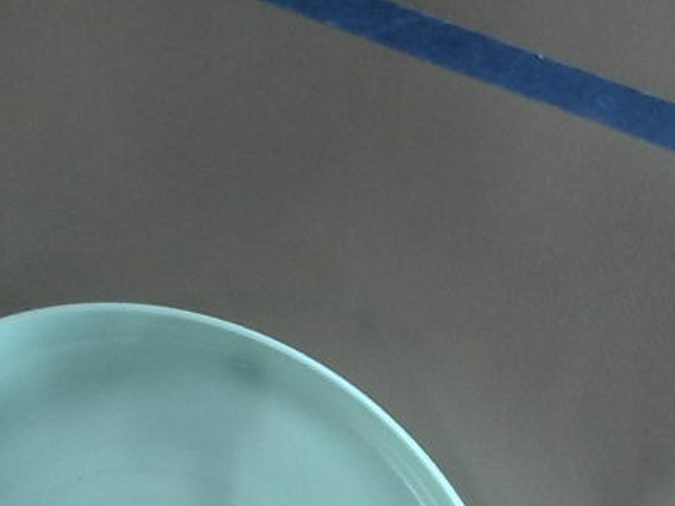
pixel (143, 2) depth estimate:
20.6 cm.
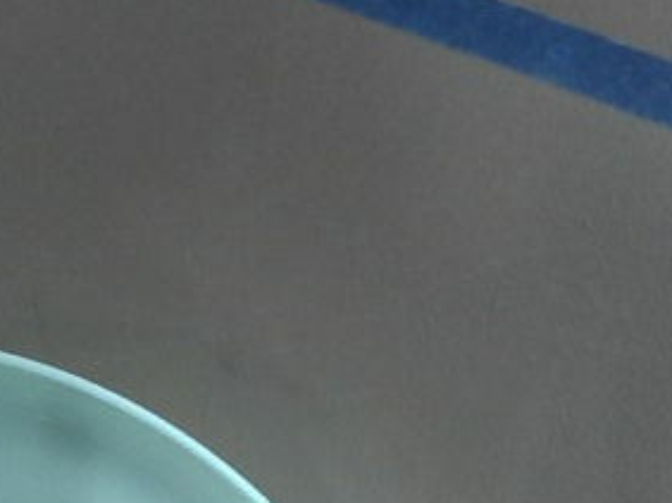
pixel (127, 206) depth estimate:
18.9 cm.
